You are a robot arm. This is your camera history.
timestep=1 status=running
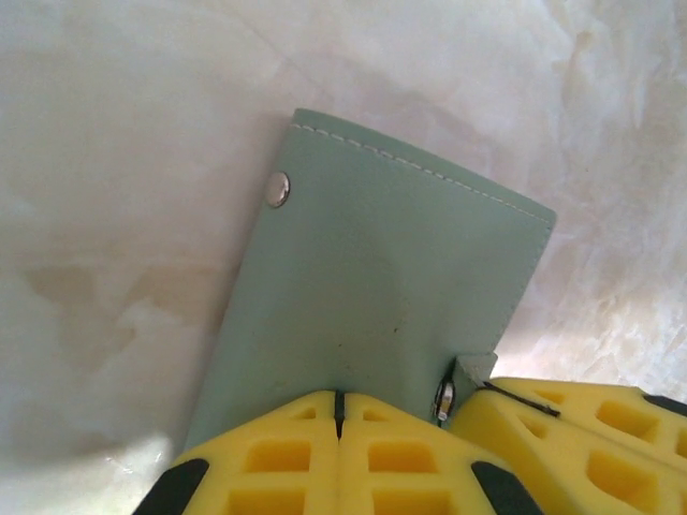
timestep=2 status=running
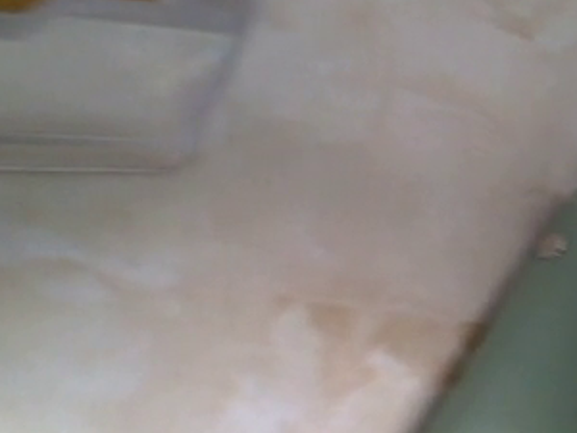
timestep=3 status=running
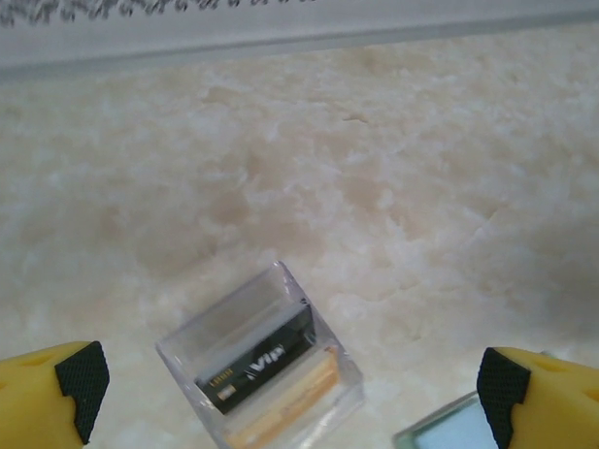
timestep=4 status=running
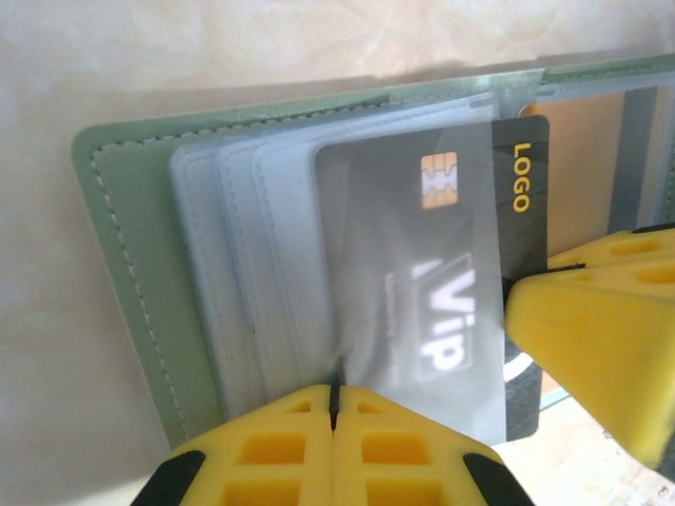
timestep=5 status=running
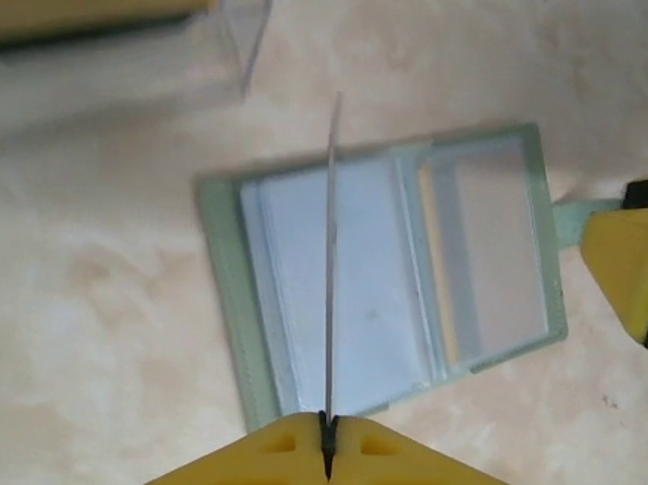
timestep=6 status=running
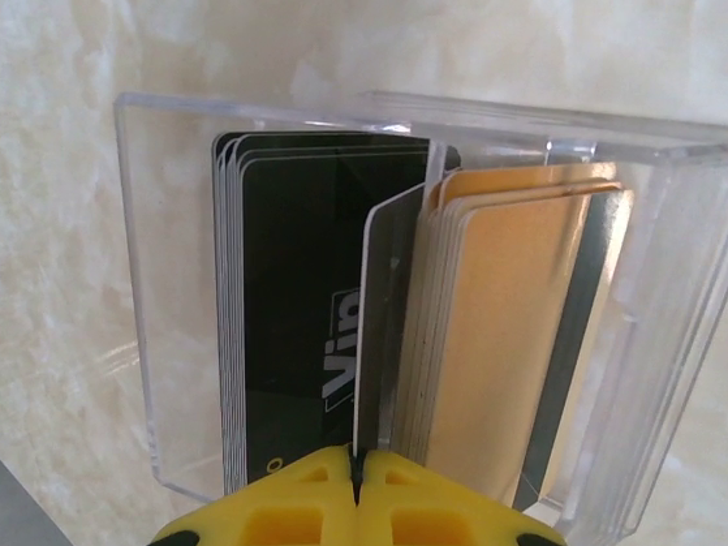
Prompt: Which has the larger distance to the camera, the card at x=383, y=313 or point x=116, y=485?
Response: point x=116, y=485

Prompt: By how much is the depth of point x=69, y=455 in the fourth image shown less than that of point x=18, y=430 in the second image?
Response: 6 centimeters

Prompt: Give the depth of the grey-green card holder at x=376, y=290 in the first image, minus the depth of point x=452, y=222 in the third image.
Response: -30 centimeters

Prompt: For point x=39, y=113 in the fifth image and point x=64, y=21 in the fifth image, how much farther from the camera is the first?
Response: 3 centimeters

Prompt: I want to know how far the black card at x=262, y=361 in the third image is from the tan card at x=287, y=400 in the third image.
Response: 3 centimeters

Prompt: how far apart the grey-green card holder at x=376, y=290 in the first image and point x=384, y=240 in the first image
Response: 1 centimeter

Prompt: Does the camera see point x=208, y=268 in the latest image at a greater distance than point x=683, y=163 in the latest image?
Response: yep

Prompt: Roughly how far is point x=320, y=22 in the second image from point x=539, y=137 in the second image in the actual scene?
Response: 6 centimeters

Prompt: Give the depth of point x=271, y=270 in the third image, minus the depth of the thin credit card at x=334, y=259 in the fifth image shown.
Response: 11 centimeters

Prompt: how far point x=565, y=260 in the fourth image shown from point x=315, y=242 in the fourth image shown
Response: 7 centimeters

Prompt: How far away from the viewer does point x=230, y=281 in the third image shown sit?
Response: 33 centimeters

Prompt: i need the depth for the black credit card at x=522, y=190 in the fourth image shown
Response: 9 centimeters

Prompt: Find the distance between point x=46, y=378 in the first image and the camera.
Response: 7 centimeters

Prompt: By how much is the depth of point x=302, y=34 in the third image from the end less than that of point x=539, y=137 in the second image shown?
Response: 9 centimeters

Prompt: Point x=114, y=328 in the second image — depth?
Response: 14 centimeters

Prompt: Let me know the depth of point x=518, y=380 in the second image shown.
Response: 16 centimeters

